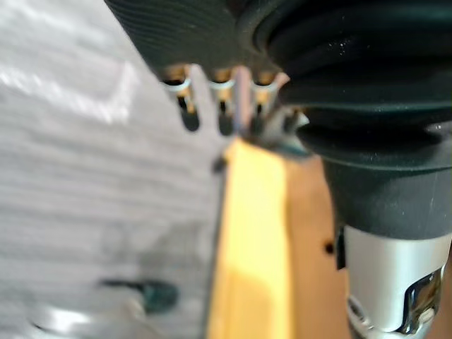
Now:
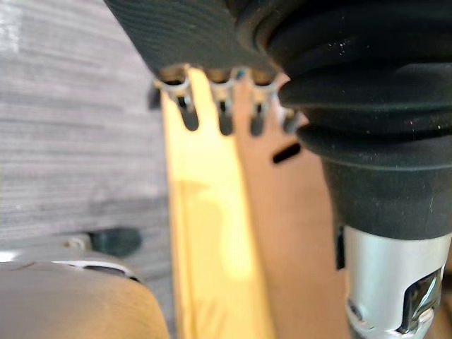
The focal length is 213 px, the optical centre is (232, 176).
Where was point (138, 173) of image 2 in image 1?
[188, 230]
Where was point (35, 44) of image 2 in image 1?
[136, 114]
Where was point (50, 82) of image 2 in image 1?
[139, 144]
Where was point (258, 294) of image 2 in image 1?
out of view
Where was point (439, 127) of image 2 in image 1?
on the gripper
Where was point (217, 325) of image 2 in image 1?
out of view
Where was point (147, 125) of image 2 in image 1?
[204, 186]
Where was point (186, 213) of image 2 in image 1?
[230, 287]
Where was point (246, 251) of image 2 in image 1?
out of view
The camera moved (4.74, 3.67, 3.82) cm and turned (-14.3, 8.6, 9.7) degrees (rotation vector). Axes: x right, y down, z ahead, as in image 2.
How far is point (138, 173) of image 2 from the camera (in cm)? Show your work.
Match in image 1: (188, 230)
Lens distortion: small
Corrected for the turn = (188, 230) rotated by (14.3, -8.6, -9.7) degrees = (161, 186)
Disparity in x = 161 - 138 = 23 px
Pixels from centre = 161 - 232 = -71 px
Depth = (focal length * move right - pixels from centre * move ahead) / disparity = (213 * 4.74 - (-71) * 3.82) / 23 = (1009.62 - (-271.22)) / 23 = 1280.84 / 23 = 55.7 cm
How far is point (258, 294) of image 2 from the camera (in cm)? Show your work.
Match in image 1: out of view, so can't triangulate
Depth by eye: about 42.7 cm
